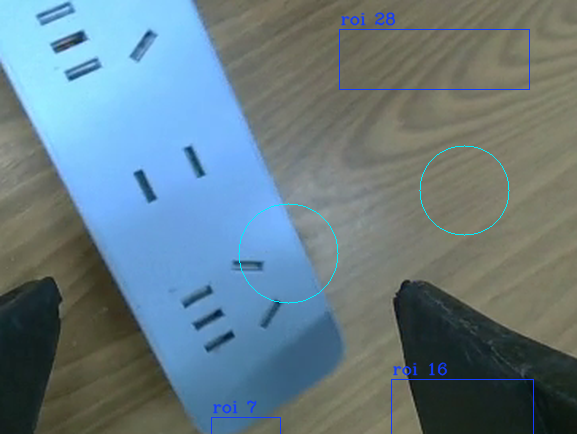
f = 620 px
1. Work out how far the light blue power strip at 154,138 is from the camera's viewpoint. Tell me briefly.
Maybe 5.3 inches.
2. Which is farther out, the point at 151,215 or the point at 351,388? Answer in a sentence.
It's the point at 351,388.
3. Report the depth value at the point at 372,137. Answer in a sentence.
I'd say 7.3 inches.
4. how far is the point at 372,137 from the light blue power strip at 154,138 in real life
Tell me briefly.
Close to 3.0 inches.
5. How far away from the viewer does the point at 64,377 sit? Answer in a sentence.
It's 6.5 inches away.
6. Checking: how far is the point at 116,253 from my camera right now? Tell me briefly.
Around 5.3 inches.
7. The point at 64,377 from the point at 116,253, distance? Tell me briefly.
Somewhere around 2.0 inches.
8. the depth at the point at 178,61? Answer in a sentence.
I'd estimate 5.3 inches.
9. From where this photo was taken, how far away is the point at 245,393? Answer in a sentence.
The depth is 5.9 inches.
